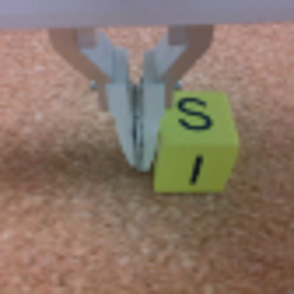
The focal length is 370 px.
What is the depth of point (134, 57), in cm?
24.5
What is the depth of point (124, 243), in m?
0.159
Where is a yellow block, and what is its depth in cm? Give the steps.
Position in the image: (201, 145)
Endpoints: (159, 141), (236, 141)
Apparent span = 236 - 159 = 77 px
Physical span ≈ 3.4 cm
Distance = focal length · physical span / apparent span = 370 · 3.4 / 77 = 16.3 cm
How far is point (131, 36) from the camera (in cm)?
26.0
